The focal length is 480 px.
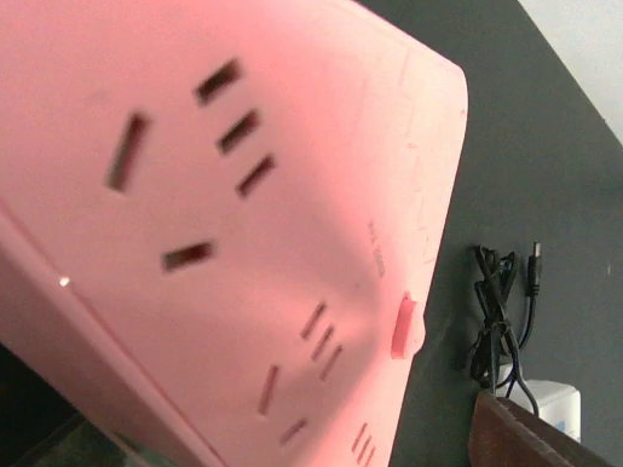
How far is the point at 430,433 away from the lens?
20.4cm

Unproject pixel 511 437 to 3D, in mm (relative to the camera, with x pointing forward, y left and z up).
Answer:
(85, -36, -37)

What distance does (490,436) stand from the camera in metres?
0.096

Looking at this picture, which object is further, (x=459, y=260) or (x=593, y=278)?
(x=593, y=278)

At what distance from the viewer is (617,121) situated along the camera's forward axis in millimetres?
567

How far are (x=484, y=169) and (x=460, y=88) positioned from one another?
146mm

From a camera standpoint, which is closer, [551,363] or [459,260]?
[459,260]

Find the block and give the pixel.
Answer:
(211,180)

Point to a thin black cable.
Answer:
(501, 315)

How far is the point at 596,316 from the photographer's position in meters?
0.435

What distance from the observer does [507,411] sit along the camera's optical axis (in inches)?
3.51

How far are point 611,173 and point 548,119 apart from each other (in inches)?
8.38

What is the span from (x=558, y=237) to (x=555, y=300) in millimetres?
47

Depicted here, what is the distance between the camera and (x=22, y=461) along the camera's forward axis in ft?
0.221

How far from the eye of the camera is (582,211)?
1.334 feet

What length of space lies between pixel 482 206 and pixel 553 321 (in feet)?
0.461

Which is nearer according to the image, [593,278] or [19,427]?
[19,427]

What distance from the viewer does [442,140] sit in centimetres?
11.6

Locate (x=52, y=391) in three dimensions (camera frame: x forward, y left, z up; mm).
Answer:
(94, 53, -32)
